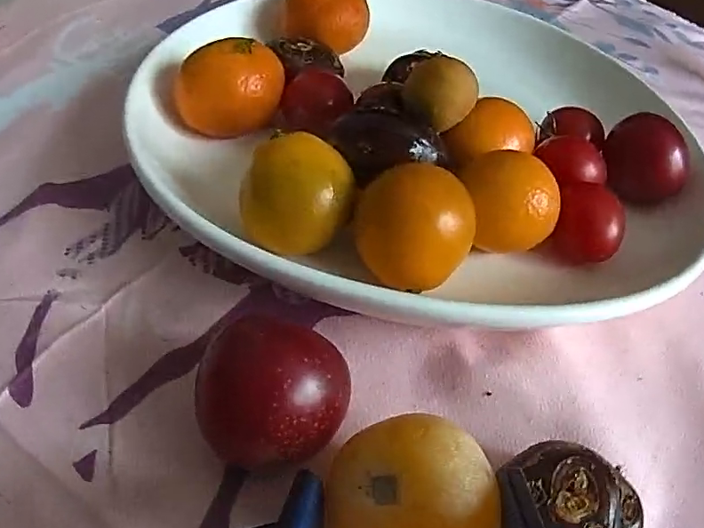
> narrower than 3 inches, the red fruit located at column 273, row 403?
yes
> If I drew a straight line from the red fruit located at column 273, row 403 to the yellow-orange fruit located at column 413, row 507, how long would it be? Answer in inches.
roughly 1.5 inches
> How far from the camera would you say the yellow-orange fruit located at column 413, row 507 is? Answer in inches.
roughly 4.3 inches
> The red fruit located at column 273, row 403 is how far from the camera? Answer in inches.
roughly 4.7 inches
